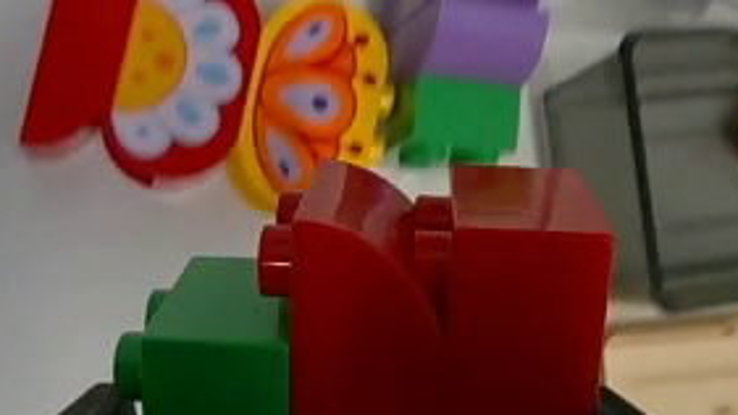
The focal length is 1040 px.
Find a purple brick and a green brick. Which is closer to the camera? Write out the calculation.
Purple brick: pixel (466, 35), depth ≈ 28.1 cm
Green brick: pixel (203, 371), depth ≈ 12.8 cm
Compare the depths: 12.8 < 28.1
Closer to the camera: green brick
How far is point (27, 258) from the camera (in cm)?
30.5
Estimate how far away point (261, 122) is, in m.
0.293
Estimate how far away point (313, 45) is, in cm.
29.8
